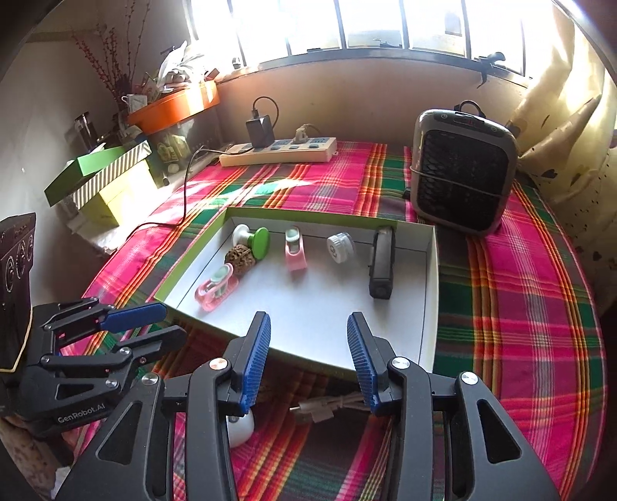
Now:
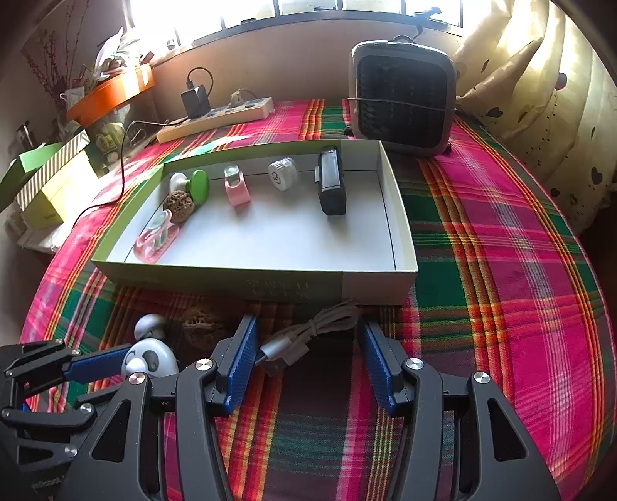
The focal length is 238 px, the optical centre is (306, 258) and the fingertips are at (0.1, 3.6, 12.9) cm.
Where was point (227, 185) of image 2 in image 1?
[287, 251]
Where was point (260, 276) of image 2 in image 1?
[307, 362]
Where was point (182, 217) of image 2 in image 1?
[242, 271]
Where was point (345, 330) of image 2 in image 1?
[365, 410]
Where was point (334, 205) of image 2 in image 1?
[381, 293]
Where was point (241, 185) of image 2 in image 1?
[300, 253]
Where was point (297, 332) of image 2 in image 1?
[328, 401]
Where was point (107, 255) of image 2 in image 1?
[168, 293]
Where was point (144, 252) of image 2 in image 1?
[204, 300]
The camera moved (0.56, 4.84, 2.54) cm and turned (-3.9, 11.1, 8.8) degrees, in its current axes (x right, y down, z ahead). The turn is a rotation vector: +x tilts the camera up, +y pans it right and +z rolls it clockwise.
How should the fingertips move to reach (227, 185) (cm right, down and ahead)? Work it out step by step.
Same point in image 1: (287, 251)
Lens distortion: too large to triangulate
Depth by eye ≈ 19.2 cm
Right of the camera ≈ -6.9 cm
Down from the camera ≈ -6.3 cm
Offset = (right, down, depth) - fingertips = (-6.9, -6.3, 19.2) - (0.1, 3.6, 12.9) = (-7.0, -9.9, 6.3) cm
Between the fingers? no
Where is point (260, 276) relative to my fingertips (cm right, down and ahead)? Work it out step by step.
Same point in image 1: (307, 362)
Lens distortion: too large to triangulate
Depth by eye ≈ 11.9 cm
Right of the camera = (x - centre x) · depth / focal length = (260 - 306) · 11.9 / 238 = -2.3 cm
Down from the camera = (y - centre y) · depth / focal length = (276 - 258) · 11.9 / 238 = 0.9 cm
Offset = (right, down, depth) - fingertips = (-2.3, 0.9, 11.9) - (0.1, 3.6, 12.9) = (-2.4, -2.7, -1.0) cm
Between the fingers? no
